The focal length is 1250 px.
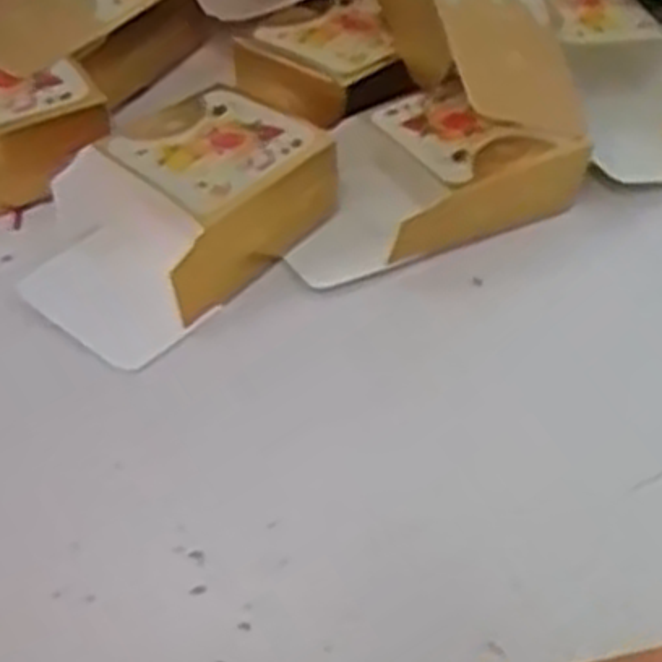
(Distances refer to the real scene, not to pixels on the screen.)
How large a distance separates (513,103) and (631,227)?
8.0 centimetres

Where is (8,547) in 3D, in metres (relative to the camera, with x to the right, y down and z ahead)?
(-0.113, 0.076, 0.432)

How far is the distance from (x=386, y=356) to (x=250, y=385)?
0.201 ft

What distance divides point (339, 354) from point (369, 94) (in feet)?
0.447

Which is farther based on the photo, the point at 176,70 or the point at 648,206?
the point at 176,70

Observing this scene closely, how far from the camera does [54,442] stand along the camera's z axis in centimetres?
46.6

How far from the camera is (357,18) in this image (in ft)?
2.038

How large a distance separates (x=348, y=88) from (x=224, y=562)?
237 millimetres

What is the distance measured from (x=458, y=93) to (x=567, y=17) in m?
0.092

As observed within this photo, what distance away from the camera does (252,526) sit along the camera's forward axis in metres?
0.450

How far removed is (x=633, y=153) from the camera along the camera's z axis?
23.42 inches

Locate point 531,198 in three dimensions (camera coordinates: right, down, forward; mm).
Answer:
(88, -59, 561)

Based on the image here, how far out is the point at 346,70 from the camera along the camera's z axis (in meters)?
0.576

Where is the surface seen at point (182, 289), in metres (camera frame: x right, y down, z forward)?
(-0.061, -0.017, 0.505)

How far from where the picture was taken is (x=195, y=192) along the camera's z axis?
20.28 inches

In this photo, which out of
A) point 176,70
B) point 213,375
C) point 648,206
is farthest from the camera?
point 176,70

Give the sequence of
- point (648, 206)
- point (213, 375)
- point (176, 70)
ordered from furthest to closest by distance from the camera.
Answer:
point (176, 70)
point (648, 206)
point (213, 375)

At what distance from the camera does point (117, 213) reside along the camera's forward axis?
0.544 m

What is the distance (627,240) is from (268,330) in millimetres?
172

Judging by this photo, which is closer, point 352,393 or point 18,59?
point 352,393

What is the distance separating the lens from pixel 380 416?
0.496 metres

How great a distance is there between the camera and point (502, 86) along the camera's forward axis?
55.6 cm
